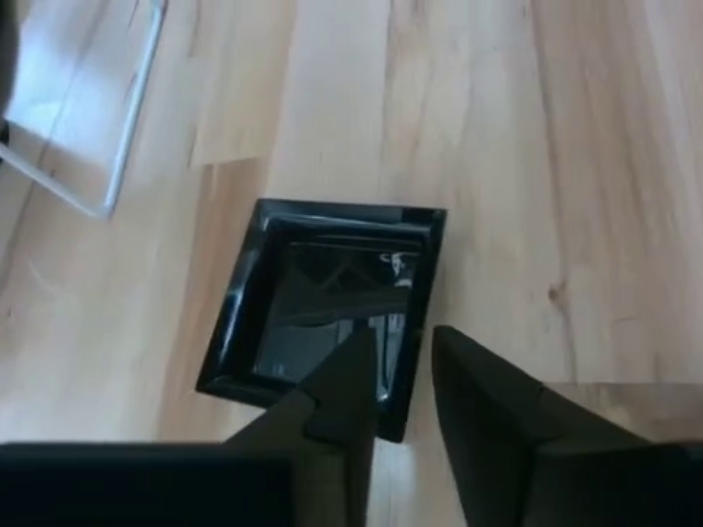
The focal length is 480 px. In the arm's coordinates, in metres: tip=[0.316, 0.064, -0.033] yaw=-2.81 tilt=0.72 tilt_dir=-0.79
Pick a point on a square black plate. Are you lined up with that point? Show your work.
Square black plate: at (324, 311)
Where the gripper would land if lowered vertically: (420, 356)
Gap right in the picture ≈ -0.029 m
Gap up in the picture ≈ 0.014 m
Picture right, in the arm's axes = (cos(yaw), sin(yaw)) = (cos(-2.81), sin(-2.81)) = (-0.946, -0.326)
Picture up, in the arm's axes = (-sin(yaw), cos(yaw)) = (0.326, -0.946)
Move = gap right * picture right + gap up * picture up = -0.029 * (-0.946, -0.326) + 0.014 * (0.326, -0.946) = (0.032, -0.004) m
Target = tip + move = (0.316, 0.064) + (0.032, -0.004) = (0.348, 0.060) m
Length of the move = sqrt(0.032^2 + (-0.004)^2) = 0.032 m
Lined up (within 0.02 m)? 0.032 >= 0.02, so no
